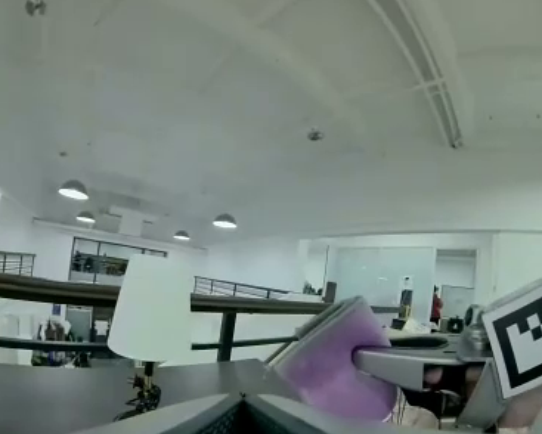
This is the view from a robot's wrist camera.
the spot at pixel <237, 304> depth value - 0.96 metres
the spot at pixel <164, 99> depth value - 2.99 metres
the spot at pixel <43, 272> depth value - 4.14 metres
the spot at pixel <208, 83> depth value - 2.85 metres
the spot at pixel <175, 357> depth value - 0.29 metres
the spot at pixel <411, 130> depth value - 3.21 metres
